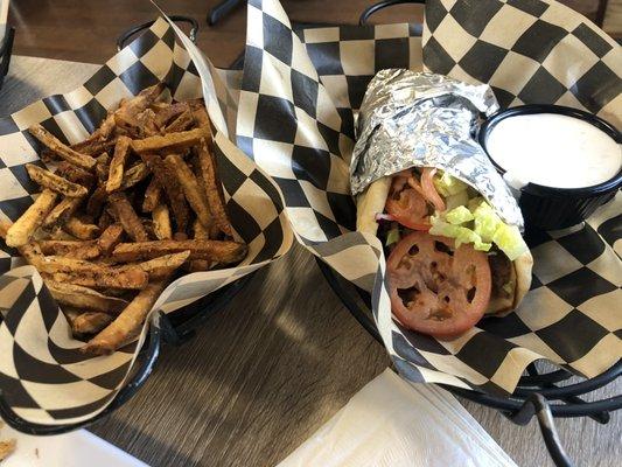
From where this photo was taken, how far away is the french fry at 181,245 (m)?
Looking through the camera, the french fry at 181,245 is about 0.475 m away.
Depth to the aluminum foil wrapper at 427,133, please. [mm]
In this image, the depth of the aluminum foil wrapper at 427,133 is roughly 501 mm.
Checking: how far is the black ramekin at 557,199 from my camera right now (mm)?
The distance from the camera to the black ramekin at 557,199 is 491 mm.
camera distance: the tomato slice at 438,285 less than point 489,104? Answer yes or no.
Yes.
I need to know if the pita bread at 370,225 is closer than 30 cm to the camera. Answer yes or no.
No.
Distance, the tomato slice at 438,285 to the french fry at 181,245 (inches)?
The french fry at 181,245 lies at a distance from the tomato slice at 438,285 of about 5.7 in.
